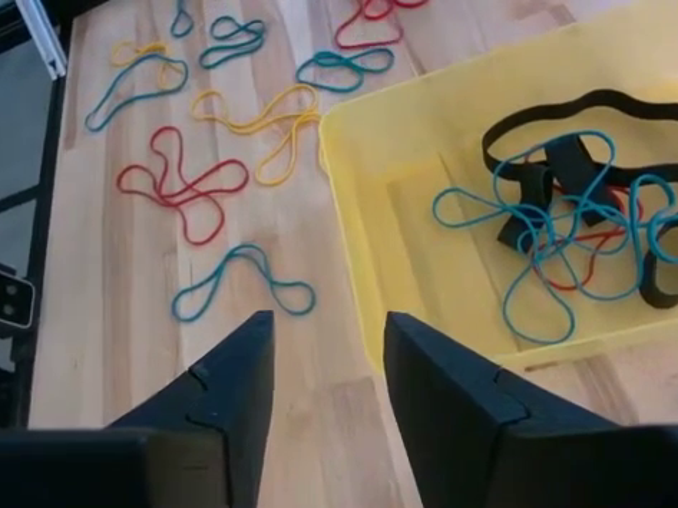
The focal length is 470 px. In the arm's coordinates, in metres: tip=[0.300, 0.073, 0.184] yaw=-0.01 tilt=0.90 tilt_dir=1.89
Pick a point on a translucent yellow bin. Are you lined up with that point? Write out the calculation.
Translucent yellow bin: pixel (665, 49)
Going straight down, the gripper lands at: (439, 427)
Offset right in the image ≈ 0.174 m
Offset up in the image ≈ 0.218 m
Image right, in the arm's axes = (cos(yaw), sin(yaw)) = (cos(-0.01), sin(-0.01)) = (1.000, -0.010)
Image up, in the arm's axes = (-sin(yaw), cos(yaw)) = (0.010, 1.000)
Move = offset right × image right + offset up × image up = 0.174 × (1.000, -0.010) + 0.218 × (0.010, 1.000) = (0.176, 0.216) m
Target = tip + move = (0.300, 0.073) + (0.176, 0.216) = (0.476, 0.289) m
Length of the move = √(0.176² + 0.216²) = 0.279 m
Lined up (within 0.02 m)? 0.279 ≥ 0.02, so no
